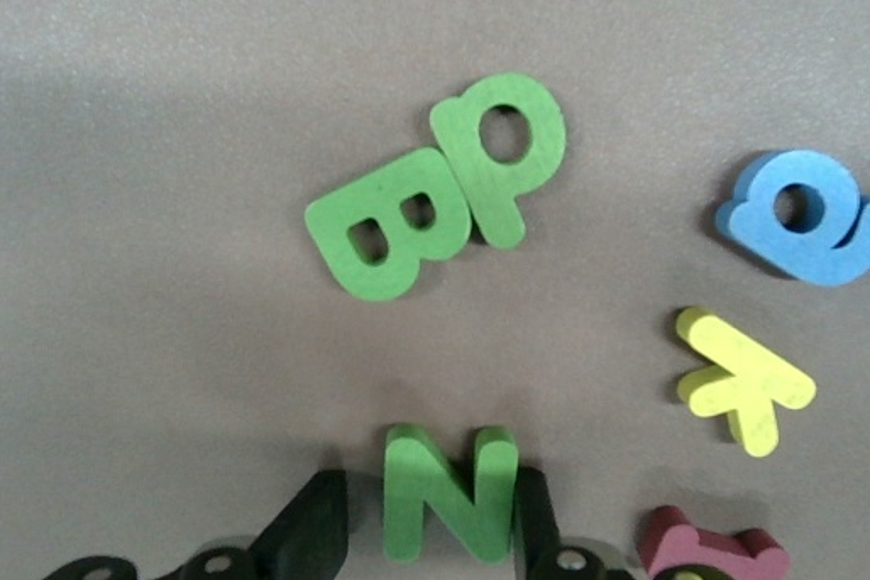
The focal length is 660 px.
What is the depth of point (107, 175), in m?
0.135
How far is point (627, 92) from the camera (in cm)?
13.5
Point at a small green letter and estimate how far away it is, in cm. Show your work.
Pixel: (420, 477)
Opposite edges: (384, 492), (513, 494)
Apparent span = sqrt((513 - 384)^2 + (494 - 492)^2) = 129 px
Real span ≈ 2.8 cm
Depth = focal length * real span / apparent span = 660 * 2.8 / 129 = 14.3 cm
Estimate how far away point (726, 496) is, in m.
0.158
